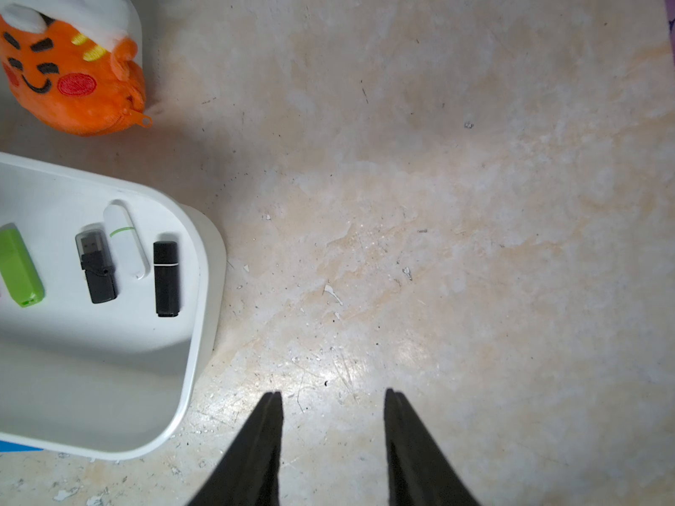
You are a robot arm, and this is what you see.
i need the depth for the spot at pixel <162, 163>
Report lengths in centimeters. 22.1 cm.
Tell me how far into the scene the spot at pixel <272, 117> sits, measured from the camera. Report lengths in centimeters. 22.3 cm.
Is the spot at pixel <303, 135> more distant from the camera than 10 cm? Yes.
